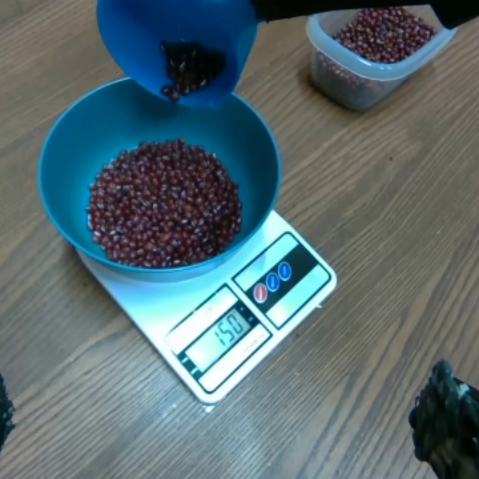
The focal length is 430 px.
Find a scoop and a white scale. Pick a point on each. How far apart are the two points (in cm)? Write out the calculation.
Scoop: pixel (141, 24), depth ≈ 25.0 cm
White scale: pixel (214, 318), depth ≈ 33.8 cm
Difference in the image plane ≈ 19.1 cm
Depth difference = 33.8 − 25.0 = 8.8 cm
Distance = √(difference in the image plane² + depth difference²) = √(19.1² + 8.8²) = 21.0 cm
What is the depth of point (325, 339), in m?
0.354
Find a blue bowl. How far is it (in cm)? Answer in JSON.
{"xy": [120, 117], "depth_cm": 35.1}
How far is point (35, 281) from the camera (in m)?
0.363
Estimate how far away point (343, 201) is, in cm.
41.6
